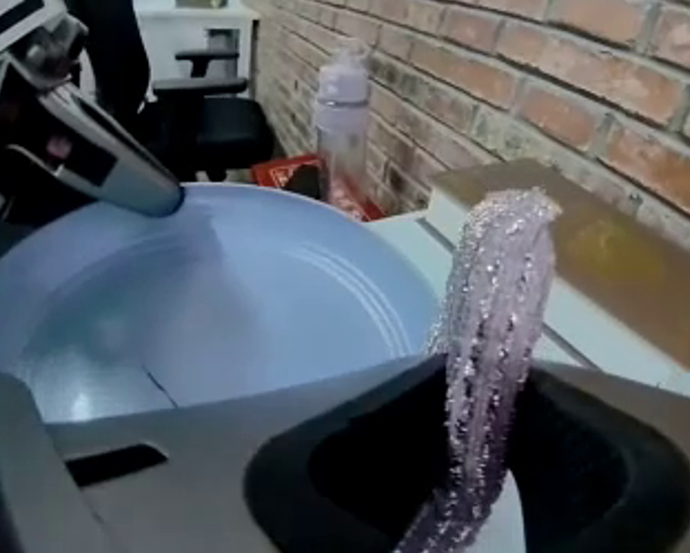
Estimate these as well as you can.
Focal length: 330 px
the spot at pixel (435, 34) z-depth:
39.7 cm
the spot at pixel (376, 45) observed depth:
54.9 cm
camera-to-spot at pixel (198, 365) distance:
20.1 cm
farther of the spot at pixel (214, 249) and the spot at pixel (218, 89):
the spot at pixel (218, 89)
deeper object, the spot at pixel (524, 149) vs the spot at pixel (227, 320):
the spot at pixel (524, 149)
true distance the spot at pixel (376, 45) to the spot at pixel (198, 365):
60.4 cm
